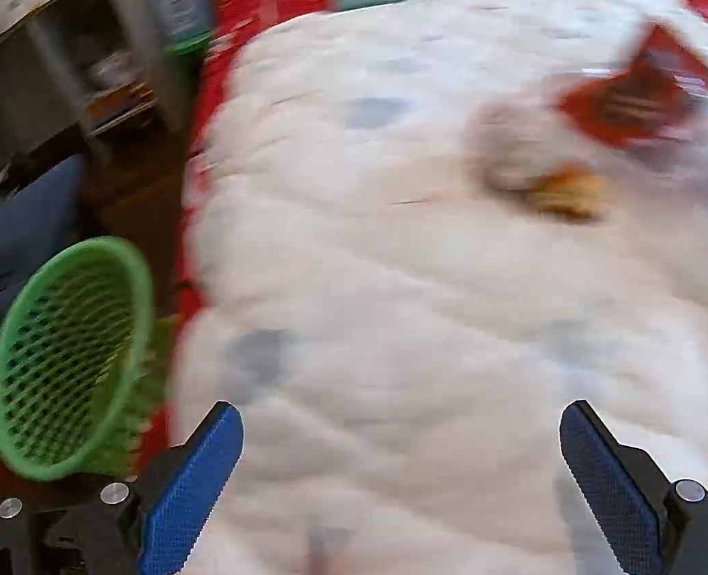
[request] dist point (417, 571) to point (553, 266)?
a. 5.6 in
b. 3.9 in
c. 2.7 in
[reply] a. 5.6 in
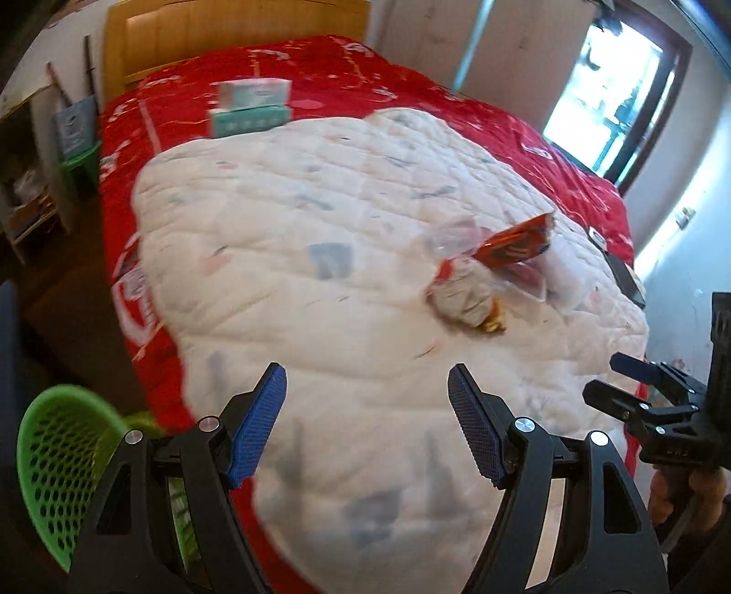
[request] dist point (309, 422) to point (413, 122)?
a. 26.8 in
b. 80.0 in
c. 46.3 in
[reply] a. 26.8 in
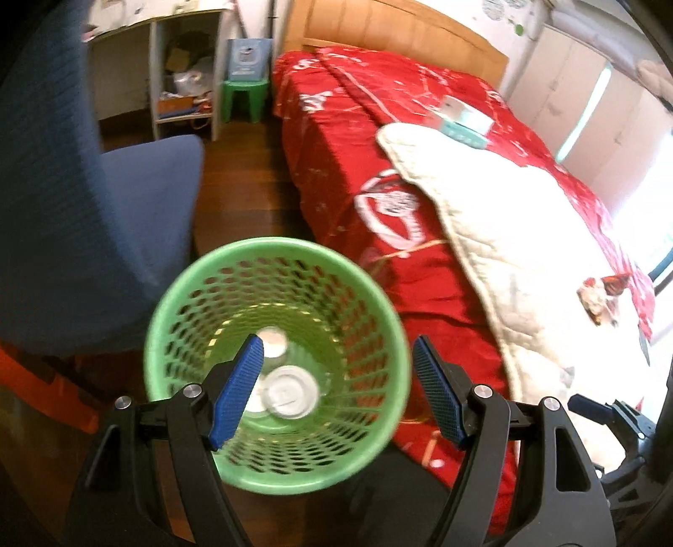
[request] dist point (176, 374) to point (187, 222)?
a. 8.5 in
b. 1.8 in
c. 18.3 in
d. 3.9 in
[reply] a. 8.5 in
